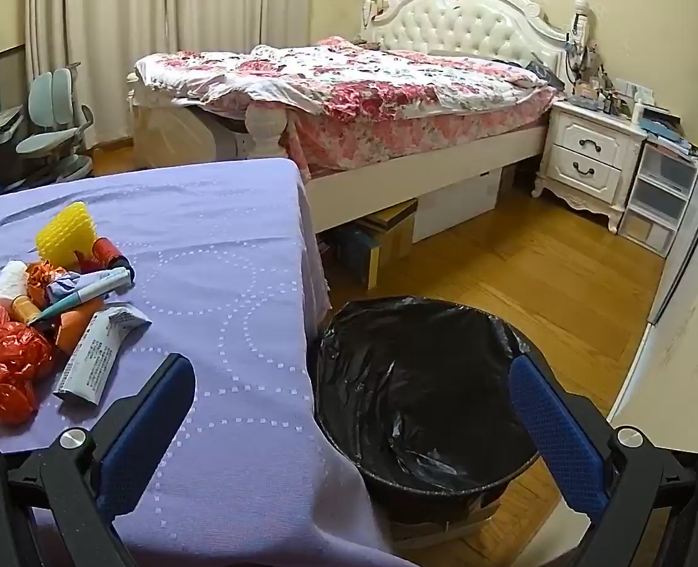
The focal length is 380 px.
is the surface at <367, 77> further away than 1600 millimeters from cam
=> No
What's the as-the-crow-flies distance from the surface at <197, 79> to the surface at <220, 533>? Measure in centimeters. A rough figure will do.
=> 119 centimeters
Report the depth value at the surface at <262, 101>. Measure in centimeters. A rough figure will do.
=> 69 centimeters
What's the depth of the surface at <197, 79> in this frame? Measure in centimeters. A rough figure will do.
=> 99 centimeters
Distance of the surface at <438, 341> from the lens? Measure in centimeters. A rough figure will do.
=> 48 centimeters
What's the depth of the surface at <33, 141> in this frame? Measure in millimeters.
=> 1658 millimeters
